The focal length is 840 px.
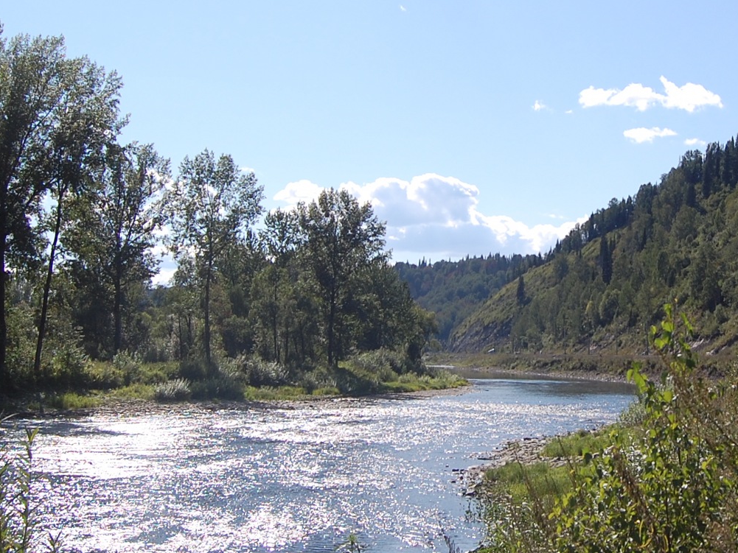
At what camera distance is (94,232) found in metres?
61.4

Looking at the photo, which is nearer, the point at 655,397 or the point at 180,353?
the point at 655,397

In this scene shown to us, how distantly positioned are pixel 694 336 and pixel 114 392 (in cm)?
4778

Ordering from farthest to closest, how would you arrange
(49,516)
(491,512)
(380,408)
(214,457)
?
1. (380,408)
2. (214,457)
3. (49,516)
4. (491,512)

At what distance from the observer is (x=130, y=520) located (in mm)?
20502

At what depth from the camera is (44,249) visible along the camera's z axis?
48539mm

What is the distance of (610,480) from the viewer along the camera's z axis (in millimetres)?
6378

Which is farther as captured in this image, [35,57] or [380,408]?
[380,408]

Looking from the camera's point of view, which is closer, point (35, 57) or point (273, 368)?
point (35, 57)

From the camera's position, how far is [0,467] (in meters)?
5.70

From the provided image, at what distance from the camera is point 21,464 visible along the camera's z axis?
20.3ft

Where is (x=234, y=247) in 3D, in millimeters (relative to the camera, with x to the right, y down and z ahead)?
(-11664, -2684, 76657)

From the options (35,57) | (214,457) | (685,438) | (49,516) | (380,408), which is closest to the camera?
(685,438)

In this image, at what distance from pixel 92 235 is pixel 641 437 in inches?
2257

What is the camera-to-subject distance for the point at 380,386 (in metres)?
74.3

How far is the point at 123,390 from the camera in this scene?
51.8 metres

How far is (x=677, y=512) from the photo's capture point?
19.0 feet

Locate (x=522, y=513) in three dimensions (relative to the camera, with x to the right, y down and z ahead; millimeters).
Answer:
(1420, 2175, 7699)

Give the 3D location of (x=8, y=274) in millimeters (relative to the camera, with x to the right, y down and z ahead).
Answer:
(-18704, -200, 47234)

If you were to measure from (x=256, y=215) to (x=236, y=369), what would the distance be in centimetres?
2070

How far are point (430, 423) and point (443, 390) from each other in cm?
3314

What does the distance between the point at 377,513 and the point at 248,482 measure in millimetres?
5844

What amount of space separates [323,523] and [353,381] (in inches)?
1977
